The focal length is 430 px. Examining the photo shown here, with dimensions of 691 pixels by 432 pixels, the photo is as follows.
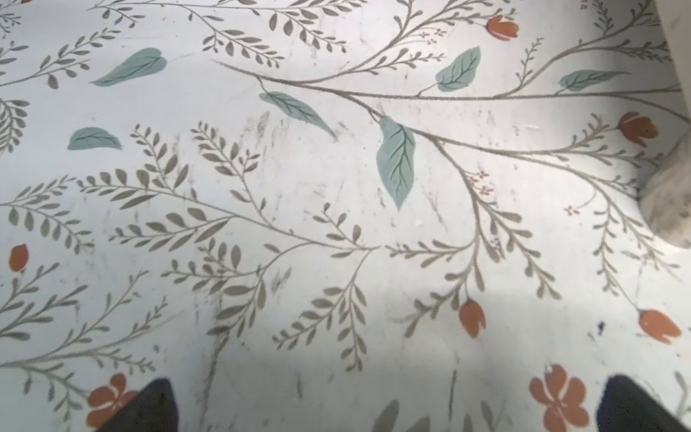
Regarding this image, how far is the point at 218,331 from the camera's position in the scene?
0.145 m

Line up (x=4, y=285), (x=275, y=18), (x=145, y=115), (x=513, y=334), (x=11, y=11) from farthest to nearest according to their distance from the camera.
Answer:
1. (x=11, y=11)
2. (x=275, y=18)
3. (x=145, y=115)
4. (x=4, y=285)
5. (x=513, y=334)

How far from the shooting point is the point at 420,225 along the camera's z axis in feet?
0.501

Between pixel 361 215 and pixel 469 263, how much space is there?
0.134 ft

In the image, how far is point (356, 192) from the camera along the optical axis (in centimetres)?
16.2

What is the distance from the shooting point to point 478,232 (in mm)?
149

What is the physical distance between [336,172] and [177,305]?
0.222ft

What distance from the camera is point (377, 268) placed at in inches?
5.82

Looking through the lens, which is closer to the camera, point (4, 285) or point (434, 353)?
point (434, 353)

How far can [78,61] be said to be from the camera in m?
0.209

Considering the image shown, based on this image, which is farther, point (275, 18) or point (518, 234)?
point (275, 18)

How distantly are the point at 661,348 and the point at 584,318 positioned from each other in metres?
0.022

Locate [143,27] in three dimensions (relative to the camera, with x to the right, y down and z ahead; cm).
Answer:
(-10.0, -8.9, 21.6)

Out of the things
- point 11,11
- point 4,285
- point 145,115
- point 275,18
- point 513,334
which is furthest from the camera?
point 11,11

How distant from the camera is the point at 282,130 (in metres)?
0.178

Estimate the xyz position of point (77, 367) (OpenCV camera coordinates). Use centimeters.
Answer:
(-8.0, 4.1, 14.5)

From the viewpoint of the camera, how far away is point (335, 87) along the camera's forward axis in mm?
186

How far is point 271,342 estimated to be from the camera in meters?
0.141

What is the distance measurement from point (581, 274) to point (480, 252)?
0.033m

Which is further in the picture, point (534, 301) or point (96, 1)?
point (96, 1)

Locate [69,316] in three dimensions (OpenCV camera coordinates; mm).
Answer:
(-87, 29, 153)

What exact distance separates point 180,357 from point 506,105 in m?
0.146
